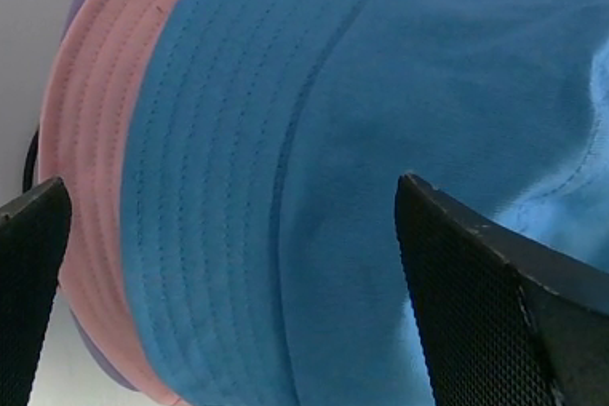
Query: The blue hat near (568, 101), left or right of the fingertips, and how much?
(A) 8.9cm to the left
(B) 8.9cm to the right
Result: (B)
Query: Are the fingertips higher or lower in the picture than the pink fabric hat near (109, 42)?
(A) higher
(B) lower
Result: (B)
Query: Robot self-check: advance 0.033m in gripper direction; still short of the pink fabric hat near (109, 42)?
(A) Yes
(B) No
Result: (A)
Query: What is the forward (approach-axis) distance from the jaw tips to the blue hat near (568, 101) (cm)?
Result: 2.4cm
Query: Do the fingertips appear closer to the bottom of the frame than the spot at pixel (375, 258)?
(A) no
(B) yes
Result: (A)
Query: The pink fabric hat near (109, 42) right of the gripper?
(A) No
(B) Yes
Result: (A)
